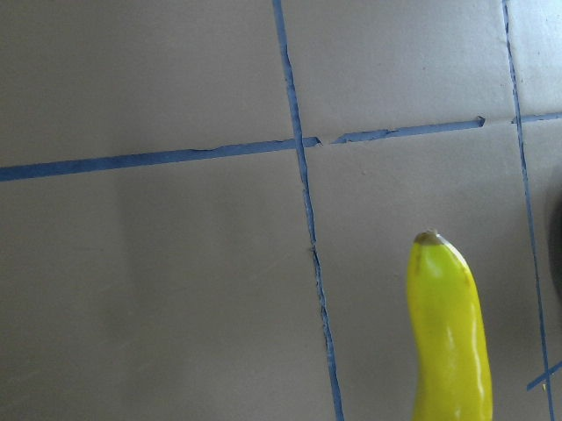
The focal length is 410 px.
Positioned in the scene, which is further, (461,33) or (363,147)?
(461,33)

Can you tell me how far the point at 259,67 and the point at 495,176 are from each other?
1.257 feet

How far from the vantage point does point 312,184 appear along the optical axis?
1.385 ft

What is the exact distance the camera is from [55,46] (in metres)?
0.31

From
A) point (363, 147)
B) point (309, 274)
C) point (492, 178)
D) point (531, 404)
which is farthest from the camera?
point (531, 404)

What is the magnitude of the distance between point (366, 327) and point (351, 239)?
0.10 m

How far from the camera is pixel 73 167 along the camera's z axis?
313 mm

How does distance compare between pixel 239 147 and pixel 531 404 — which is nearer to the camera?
pixel 239 147

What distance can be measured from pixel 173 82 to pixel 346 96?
190 millimetres

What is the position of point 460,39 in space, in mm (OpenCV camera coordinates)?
(240, -233, 546)

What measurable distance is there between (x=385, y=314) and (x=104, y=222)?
31.7 cm

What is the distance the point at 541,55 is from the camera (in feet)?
2.12

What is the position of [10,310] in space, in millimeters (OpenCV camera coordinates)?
(-194, 70, 291)

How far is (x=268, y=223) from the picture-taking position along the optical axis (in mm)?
396

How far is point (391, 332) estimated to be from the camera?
47.3 centimetres

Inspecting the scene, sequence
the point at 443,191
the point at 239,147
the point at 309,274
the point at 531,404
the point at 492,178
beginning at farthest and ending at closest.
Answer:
the point at 531,404 > the point at 492,178 > the point at 443,191 > the point at 309,274 > the point at 239,147

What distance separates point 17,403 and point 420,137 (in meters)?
0.48

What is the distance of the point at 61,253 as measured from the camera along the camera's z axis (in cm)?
30.8

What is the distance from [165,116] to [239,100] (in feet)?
0.24

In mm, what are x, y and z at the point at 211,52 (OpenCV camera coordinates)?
(-64, -146, 370)

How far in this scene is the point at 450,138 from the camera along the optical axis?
0.53 meters

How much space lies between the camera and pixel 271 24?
0.40 m

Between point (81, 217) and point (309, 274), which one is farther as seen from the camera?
point (309, 274)
